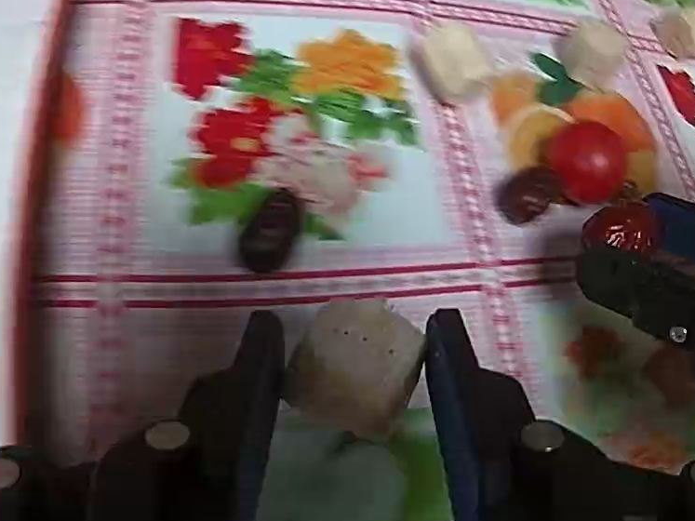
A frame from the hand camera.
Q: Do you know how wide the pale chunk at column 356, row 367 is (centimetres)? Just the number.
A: 2.4
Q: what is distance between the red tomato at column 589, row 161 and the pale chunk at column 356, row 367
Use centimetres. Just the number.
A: 13.0
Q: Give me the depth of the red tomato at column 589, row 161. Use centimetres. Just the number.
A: 19.5
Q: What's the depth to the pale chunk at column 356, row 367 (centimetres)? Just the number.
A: 10.6
